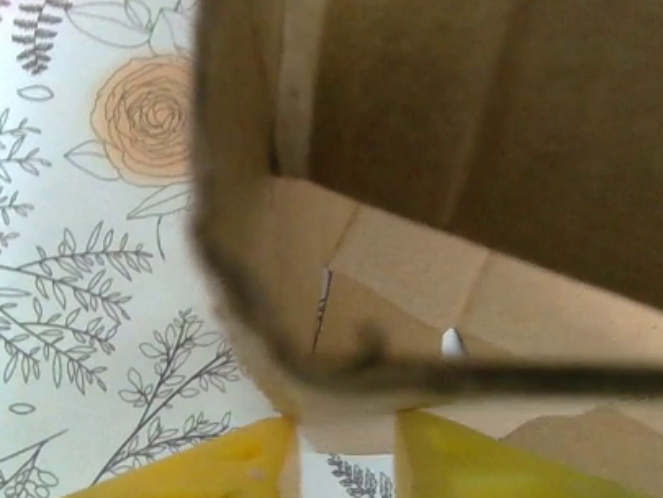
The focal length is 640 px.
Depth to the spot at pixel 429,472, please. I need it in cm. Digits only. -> 7.4
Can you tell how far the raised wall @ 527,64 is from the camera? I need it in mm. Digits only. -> 165
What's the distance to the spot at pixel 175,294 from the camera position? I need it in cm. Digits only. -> 16.7
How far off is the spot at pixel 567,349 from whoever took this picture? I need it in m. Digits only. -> 0.159
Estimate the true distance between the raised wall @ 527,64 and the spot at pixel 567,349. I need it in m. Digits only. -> 0.074
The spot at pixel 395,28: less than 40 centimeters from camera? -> Yes.
